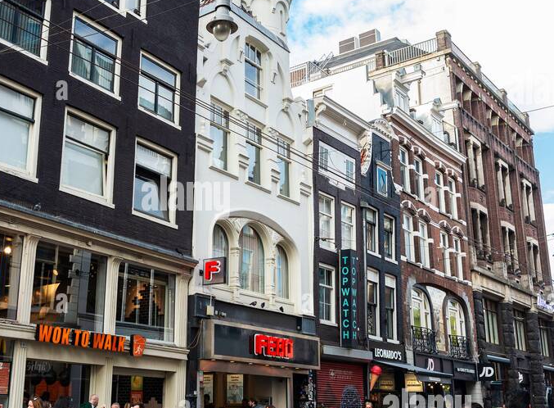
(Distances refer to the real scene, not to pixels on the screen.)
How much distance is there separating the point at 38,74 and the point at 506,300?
33913 millimetres

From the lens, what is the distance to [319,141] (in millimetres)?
28138

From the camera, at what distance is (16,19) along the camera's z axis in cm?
1637

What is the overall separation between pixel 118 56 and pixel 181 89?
276 cm

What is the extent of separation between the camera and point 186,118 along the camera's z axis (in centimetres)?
2142

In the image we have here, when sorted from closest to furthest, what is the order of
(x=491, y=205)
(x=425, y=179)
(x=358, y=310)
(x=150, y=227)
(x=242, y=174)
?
(x=150, y=227) → (x=242, y=174) → (x=358, y=310) → (x=425, y=179) → (x=491, y=205)

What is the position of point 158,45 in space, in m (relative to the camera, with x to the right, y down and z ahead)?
(-3.79, -5.04, 20.82)

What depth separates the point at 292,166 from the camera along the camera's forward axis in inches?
1020

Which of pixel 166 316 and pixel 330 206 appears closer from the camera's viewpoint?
pixel 166 316

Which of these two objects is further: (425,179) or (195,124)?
(425,179)

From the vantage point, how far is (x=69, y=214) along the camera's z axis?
53.9 feet

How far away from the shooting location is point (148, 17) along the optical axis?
20612 millimetres

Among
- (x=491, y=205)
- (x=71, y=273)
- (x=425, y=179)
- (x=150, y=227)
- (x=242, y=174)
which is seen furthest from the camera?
(x=491, y=205)

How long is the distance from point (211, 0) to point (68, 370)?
14232 mm

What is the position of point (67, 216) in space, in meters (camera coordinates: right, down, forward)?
(-5.38, 0.31, 16.34)

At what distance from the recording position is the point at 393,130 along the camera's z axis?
34.3 m

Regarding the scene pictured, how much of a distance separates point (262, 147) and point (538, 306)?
29.3 metres

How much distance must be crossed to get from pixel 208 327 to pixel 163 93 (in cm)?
751

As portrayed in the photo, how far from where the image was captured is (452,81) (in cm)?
4310

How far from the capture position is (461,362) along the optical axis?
3572cm

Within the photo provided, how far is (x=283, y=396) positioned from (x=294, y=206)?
715 cm

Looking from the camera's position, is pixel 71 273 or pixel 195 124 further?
pixel 195 124

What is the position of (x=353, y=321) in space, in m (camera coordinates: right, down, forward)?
(3.05, 4.76, 27.02)
